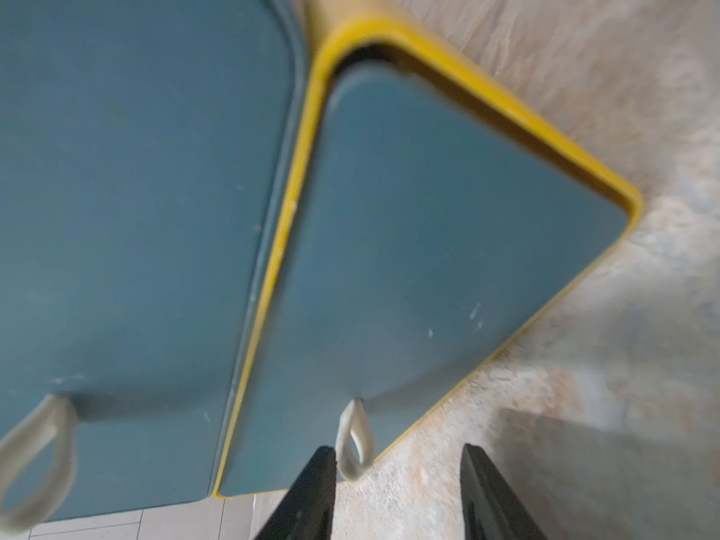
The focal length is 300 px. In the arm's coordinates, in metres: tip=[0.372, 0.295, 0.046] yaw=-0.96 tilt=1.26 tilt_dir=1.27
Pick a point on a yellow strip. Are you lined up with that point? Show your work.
Yellow strip: pixel (349, 25)
Spot straight below the gripper: (402, 454)
Gap right in the picture ≈ 0.072 m, ignoring height (the point only appears left of the landing spot because of the viewpoint)
Gap up in the picture ≈ 0.052 m
Picture right, in the arm's axes = (cos(yaw), sin(yaw)) = (cos(-0.96), sin(-0.96)) = (0.574, -0.819)
Picture up, in the arm's axes = (-sin(yaw), cos(yaw)) = (0.819, 0.574)
Move = gap right × picture right + gap up × picture up = 0.072 × (0.574, -0.819) + 0.052 × (0.819, 0.574) = (0.084, -0.029) m
New position = tip + move = (0.372, 0.295) + (0.084, -0.029) = (0.456, 0.266) m
Length of the move = √(0.084² + (-0.029)²) = 0.089 m
Lined up (within 0.02 m)? 0.089 ≥ 0.02, so no
